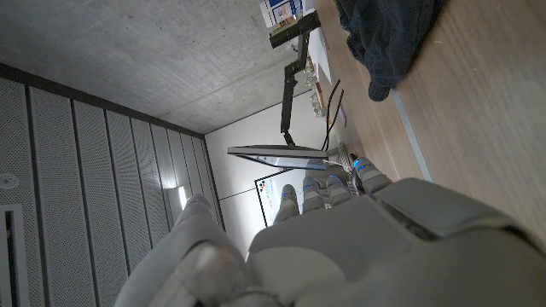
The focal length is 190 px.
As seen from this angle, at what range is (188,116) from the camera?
2051 mm

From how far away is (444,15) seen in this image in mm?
151

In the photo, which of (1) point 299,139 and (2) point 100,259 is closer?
(2) point 100,259

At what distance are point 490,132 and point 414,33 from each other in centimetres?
9.3

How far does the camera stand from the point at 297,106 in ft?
7.629

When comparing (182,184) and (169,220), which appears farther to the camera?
(182,184)

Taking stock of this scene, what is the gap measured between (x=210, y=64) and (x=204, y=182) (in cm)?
132.5

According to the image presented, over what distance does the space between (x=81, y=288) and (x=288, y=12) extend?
1737mm

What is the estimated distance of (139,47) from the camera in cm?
114.4

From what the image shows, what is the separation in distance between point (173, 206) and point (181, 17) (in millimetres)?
1386

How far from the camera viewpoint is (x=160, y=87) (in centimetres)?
152.1

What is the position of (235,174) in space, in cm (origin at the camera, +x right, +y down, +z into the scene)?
(-49.5, 13.6, 246.3)

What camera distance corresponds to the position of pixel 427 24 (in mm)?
152

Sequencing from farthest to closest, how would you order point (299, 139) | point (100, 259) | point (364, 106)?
point (299, 139) → point (100, 259) → point (364, 106)

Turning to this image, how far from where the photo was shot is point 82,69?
3.845 ft

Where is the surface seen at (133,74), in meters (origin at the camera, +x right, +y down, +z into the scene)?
(-0.981, -0.568, 1.320)

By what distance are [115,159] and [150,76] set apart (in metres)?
0.626

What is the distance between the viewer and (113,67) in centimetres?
122.9

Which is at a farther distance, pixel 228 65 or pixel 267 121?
pixel 267 121

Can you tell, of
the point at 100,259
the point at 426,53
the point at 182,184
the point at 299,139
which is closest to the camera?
the point at 426,53

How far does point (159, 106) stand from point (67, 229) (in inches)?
42.56

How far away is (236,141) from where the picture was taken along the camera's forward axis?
2.504 meters

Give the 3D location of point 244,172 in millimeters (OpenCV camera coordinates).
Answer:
(-380, 115, 2436)
